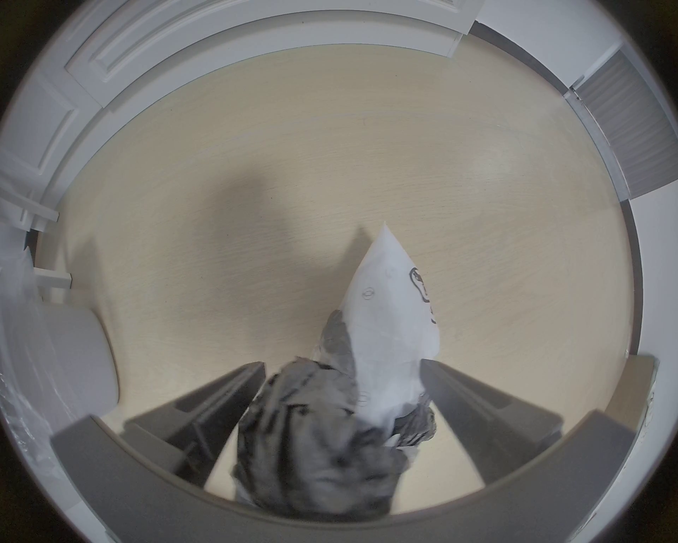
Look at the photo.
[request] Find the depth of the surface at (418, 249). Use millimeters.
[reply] 172 millimeters
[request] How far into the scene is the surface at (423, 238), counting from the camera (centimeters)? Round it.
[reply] 17 centimeters
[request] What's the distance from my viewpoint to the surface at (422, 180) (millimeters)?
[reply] 182 millimeters
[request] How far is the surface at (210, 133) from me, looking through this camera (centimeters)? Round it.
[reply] 18 centimeters
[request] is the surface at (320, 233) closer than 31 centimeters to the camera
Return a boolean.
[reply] true
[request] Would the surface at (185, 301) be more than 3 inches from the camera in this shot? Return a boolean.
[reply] true
